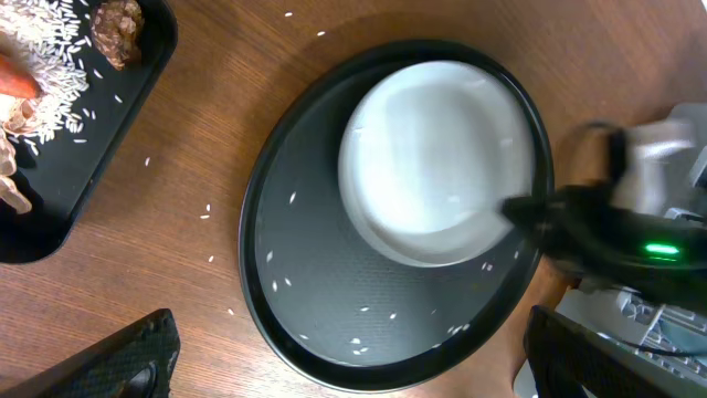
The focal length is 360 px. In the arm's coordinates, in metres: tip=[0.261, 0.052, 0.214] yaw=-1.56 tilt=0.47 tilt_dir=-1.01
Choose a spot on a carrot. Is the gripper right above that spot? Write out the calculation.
Carrot: at (18, 83)
Spot straight below the gripper: (248, 187)
Offset right in the picture ~ -0.133 m
Offset up in the picture ~ 0.075 m
Picture right, in the arm's axes = (cos(yaw), sin(yaw)) = (cos(-1.56), sin(-1.56)) = (0.011, -1.000)
Picture up, in the arm's axes = (-sin(yaw), cos(yaw)) = (1.000, 0.011)
Move = offset right * picture right + offset up * picture up = -0.133 * (0.011, -1.000) + 0.075 * (1.000, 0.011) = (0.074, 0.134) m
Goal = tip + move = (0.261, 0.052) + (0.074, 0.134) = (0.335, 0.186) m
Length of the move = sqrt(0.074**2 + 0.134**2) = 0.153 m
Lined up (within 0.02 m)? 0.153 >= 0.02, so no
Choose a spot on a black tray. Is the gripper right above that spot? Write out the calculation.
Black tray: at (57, 176)
Spot straight below the gripper: (248, 187)
Offset right in the picture ~ -0.126 m
Offset up in the picture ~ 0.015 m
Picture right, in the arm's axes = (cos(yaw), sin(yaw)) = (cos(-1.56), sin(-1.56)) = (0.011, -1.000)
Picture up, in the arm's axes = (-sin(yaw), cos(yaw)) = (1.000, 0.011)
Move = offset right * picture right + offset up * picture up = -0.126 * (0.011, -1.000) + 0.015 * (1.000, 0.011) = (0.014, 0.126) m
Goal = tip + move = (0.261, 0.052) + (0.014, 0.126) = (0.275, 0.178) m
Length of the move = sqrt(0.014**2 + 0.126**2) = 0.127 m
Lined up (within 0.02 m)? 0.127 >= 0.02, so no
